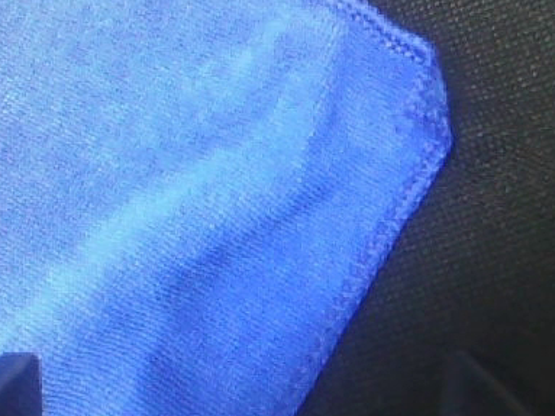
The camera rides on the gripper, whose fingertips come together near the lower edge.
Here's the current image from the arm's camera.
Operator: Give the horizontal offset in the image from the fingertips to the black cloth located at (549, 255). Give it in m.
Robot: I'd say 0.066 meters to the right.
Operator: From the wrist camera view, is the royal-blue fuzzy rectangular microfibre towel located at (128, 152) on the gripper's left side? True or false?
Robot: True
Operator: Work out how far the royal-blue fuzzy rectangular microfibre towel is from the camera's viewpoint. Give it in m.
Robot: That's 0.162 meters.
